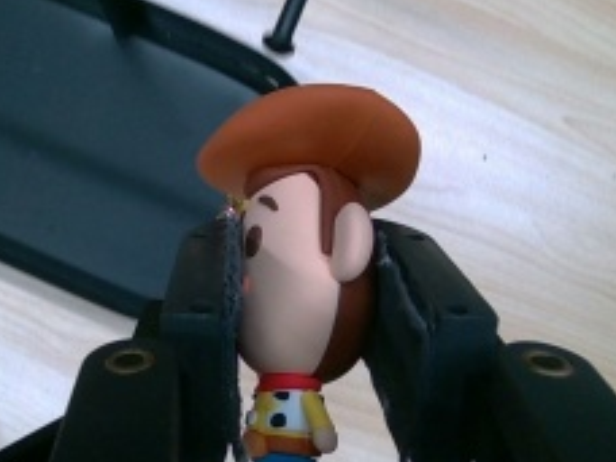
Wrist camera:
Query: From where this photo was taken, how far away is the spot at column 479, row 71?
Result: 13.7 in
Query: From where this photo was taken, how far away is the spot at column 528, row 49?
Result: 13.9 in
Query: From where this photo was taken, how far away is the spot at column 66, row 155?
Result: 12.4 in
